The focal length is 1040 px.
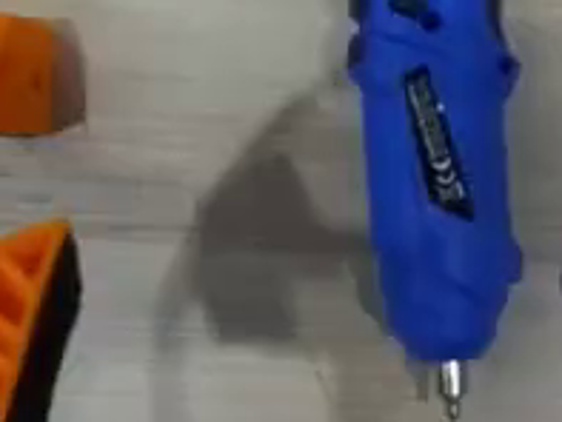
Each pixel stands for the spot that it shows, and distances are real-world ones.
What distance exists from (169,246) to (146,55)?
7.0cm

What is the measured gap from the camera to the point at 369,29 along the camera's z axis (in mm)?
336

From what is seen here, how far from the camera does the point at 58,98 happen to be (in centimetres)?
38.0

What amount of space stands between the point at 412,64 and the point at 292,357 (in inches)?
4.67

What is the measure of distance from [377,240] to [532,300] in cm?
7.0

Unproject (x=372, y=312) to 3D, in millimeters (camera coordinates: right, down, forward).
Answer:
(33, 37, 378)

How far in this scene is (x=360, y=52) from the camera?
33.8 cm

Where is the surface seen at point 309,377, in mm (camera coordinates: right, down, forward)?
(11, 61, 381)

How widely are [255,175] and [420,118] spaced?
0.074m

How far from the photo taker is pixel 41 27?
36.5cm

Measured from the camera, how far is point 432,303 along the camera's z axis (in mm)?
335

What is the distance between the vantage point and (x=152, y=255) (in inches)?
15.02

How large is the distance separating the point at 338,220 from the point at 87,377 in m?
0.109

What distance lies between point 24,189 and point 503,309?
0.179 meters

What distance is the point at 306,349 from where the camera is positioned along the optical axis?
38.0cm

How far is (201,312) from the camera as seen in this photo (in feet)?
1.253

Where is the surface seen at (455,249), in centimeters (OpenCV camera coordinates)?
(5.5, 1.2, 33.0)

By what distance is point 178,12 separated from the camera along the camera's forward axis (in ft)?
1.230
